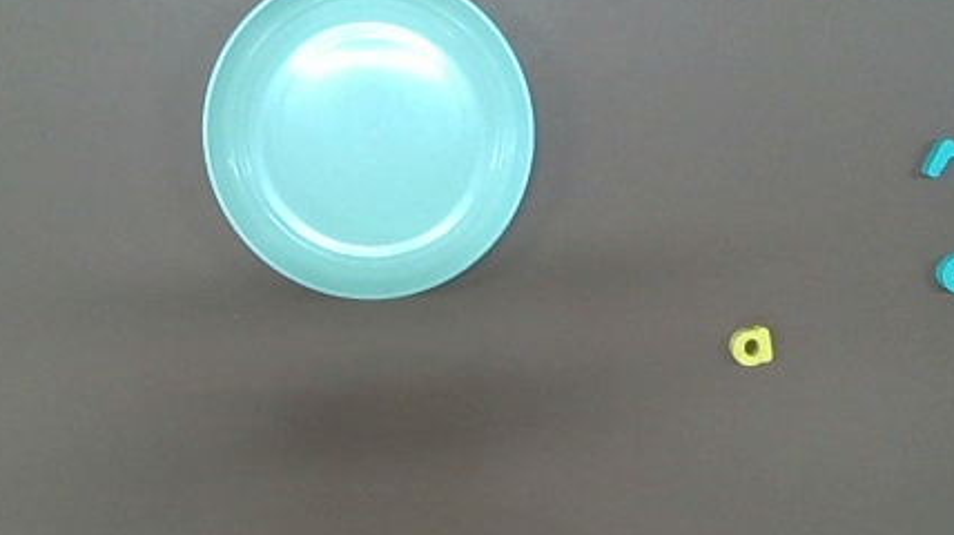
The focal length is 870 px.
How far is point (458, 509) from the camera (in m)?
0.590
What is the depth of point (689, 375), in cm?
57.3
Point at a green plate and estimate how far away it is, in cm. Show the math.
Position in the image: (371, 134)
Opposite edges: (203, 132), (533, 132)
Span in pixels = 533 - 203 = 330 px
Physical span ≈ 19.6 cm
Depth = focal length · physical span / span in pixels = 870 · 19.6 / 330 = 51.7 cm
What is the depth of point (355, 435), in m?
0.578
